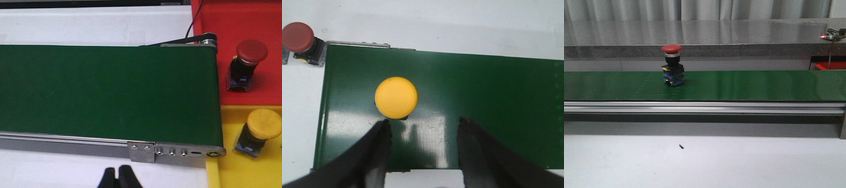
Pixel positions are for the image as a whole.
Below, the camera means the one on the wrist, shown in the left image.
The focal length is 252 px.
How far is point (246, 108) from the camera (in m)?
0.355
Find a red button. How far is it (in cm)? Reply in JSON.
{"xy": [248, 58], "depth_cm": 33.4}
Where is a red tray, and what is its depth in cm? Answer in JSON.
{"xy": [241, 21], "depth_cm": 46.4}
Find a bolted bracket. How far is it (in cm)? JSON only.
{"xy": [174, 151], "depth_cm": 30.5}
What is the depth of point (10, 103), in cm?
35.6
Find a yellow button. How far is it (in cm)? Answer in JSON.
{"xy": [261, 129], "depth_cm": 28.9}
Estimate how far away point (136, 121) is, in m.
0.321
